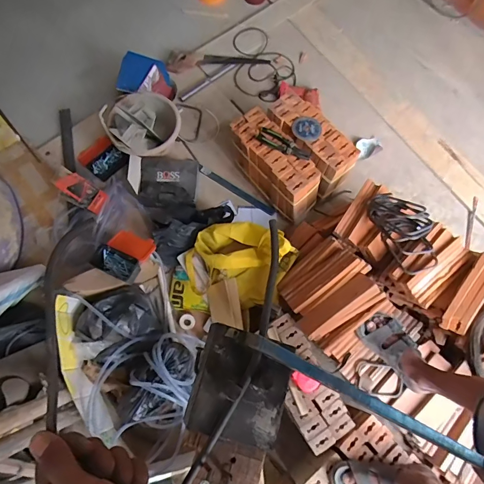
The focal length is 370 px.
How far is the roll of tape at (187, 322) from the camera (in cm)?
127.8
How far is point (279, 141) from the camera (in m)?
1.225
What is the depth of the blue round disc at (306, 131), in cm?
126.2
